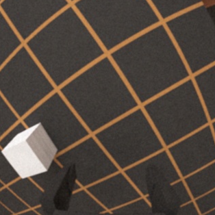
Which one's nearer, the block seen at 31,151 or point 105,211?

The block seen at 31,151.

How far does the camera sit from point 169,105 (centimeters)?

14.7 cm.

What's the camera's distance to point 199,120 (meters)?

0.150 m.

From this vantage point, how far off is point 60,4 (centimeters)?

12.2 cm.

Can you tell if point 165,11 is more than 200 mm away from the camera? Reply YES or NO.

NO.

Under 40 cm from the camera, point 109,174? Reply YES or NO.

YES.

